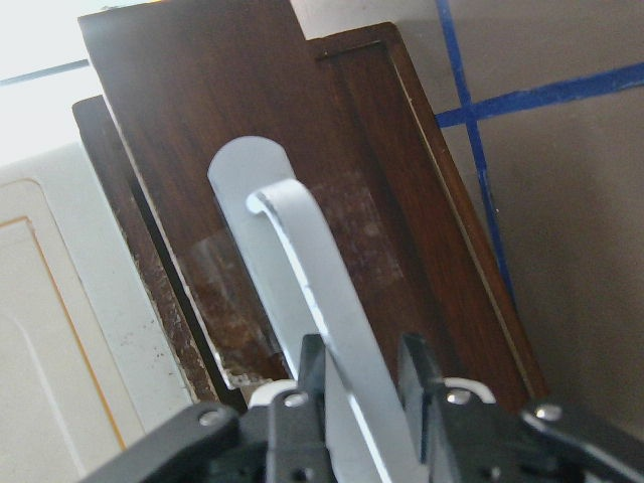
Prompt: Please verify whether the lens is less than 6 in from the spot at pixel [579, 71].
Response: No.

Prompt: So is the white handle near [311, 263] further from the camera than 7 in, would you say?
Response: No.

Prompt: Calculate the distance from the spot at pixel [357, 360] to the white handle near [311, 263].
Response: ~1.2 in

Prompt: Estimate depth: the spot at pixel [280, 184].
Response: I'd say 5.7 in.

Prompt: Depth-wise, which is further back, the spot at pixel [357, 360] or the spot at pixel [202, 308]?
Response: The spot at pixel [202, 308] is the farther one.

